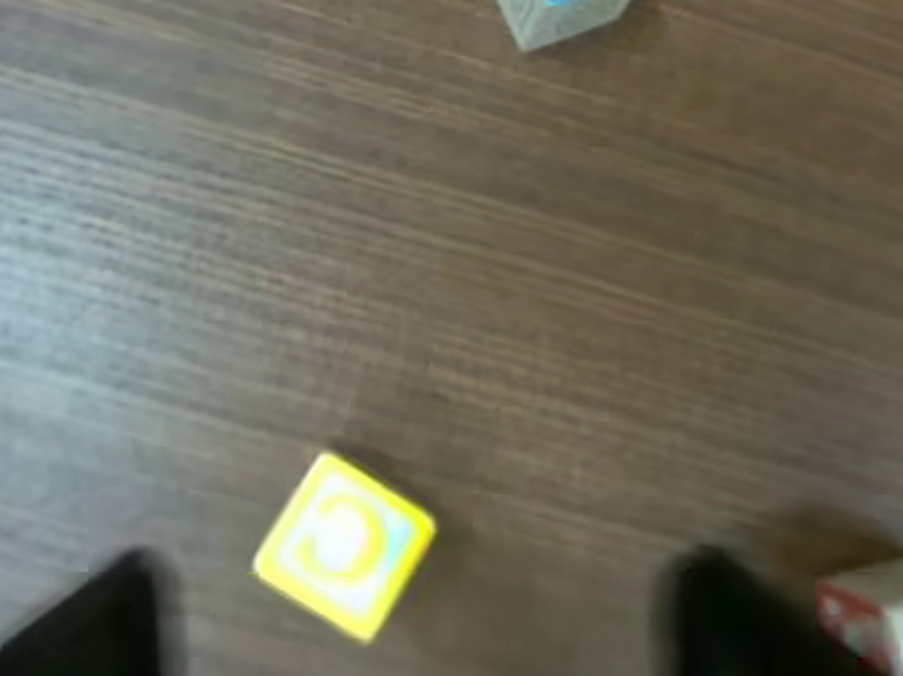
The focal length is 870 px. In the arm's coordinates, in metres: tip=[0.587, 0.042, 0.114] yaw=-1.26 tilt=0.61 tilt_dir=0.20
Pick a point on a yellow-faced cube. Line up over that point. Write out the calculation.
Yellow-faced cube: at (351, 535)
Going straight down, the gripper lands at: (395, 508)
Error right in the image ≈ -0.009 m
Error up in the image ≈ -0.005 m
Image right, in the arm's axes = (cos(yaw), sin(yaw)) = (cos(-1.26), sin(-1.26)) = (0.306, -0.952)
Image up, in the arm's axes = (-sin(yaw), cos(yaw)) = (0.952, 0.306)
Move = error right * image right + error up * image up = -0.009 * (0.306, -0.952) + (-0.005) * (0.952, 0.306) = (-0.008, 0.007) m
Goal = tip + move = (0.587, 0.042) + (-0.008, 0.007) = (0.579, 0.049) m
Distance to move = sqrt((-0.008)^2 + 0.007^2) = 0.011 m
Lined up before the move (within 0.02 m)? 0.011 < 0.02, so yes
